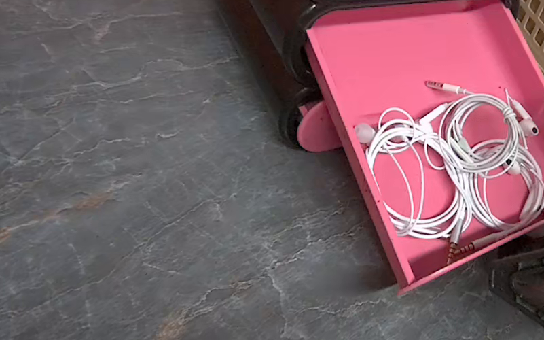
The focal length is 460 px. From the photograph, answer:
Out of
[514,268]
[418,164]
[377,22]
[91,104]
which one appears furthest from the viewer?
[91,104]

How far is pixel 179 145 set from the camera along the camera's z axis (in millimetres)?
369

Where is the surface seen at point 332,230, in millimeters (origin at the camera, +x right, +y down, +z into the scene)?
(44, 40, 325)

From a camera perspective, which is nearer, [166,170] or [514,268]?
[514,268]

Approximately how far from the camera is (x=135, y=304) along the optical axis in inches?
11.58

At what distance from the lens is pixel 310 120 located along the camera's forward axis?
33.6cm

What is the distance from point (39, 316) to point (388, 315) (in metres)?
0.190

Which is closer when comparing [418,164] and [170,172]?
[418,164]

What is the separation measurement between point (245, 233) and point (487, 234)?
0.534 ft

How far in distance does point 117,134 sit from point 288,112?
0.122 metres

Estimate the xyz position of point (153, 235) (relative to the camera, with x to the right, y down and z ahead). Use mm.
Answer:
(-67, 39, 323)

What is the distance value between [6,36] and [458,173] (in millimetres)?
360

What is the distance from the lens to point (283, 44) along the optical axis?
0.990 ft

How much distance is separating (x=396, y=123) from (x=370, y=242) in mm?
82

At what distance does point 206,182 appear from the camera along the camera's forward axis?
13.76 inches

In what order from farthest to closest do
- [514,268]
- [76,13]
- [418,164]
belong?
[76,13] → [418,164] → [514,268]

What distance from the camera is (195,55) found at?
1.421 feet

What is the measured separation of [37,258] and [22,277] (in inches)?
0.47

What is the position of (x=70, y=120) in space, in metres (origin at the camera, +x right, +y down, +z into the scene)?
(-0.130, -0.032, 0.382)

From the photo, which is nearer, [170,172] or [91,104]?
[170,172]

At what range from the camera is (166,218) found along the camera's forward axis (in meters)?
0.330

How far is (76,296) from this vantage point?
298 millimetres

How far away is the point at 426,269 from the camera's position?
0.267 meters
